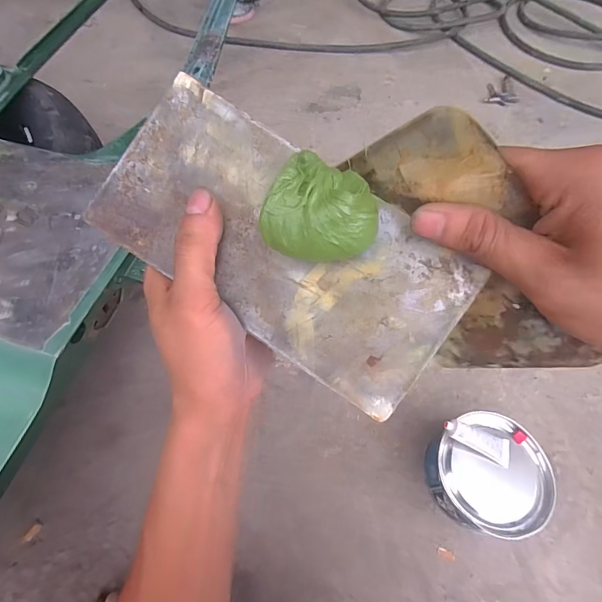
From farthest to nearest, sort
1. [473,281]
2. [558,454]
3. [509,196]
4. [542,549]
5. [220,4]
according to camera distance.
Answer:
[220,4] > [558,454] > [542,549] > [473,281] > [509,196]

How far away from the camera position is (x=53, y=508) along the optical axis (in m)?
0.556

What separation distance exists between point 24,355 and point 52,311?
115 mm

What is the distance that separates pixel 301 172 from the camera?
191 millimetres

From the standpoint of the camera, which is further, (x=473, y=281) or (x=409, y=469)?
(x=409, y=469)

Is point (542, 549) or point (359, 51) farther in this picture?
point (359, 51)

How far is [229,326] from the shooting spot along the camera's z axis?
19.9 cm

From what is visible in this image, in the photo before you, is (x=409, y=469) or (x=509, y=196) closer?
(x=509, y=196)

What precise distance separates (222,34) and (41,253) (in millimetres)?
572

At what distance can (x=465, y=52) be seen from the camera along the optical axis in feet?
3.653

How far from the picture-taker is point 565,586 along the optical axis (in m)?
0.521

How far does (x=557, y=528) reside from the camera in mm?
549

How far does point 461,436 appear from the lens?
0.526m

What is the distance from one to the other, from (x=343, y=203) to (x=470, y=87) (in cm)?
111.1

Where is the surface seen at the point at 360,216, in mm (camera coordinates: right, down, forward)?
(28, -40, 181)

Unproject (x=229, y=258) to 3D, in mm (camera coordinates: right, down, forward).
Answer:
(-40, -24, 213)

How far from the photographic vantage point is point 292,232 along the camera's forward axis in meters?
0.186

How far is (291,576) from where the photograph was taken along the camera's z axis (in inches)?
20.43

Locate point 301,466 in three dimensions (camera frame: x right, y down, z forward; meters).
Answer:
(0.001, 0.254, 0.592)

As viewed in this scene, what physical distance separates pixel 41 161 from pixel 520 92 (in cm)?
111.3

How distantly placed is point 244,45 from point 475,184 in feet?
4.035

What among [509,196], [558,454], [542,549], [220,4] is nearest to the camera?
[509,196]

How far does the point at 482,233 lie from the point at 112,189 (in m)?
0.191
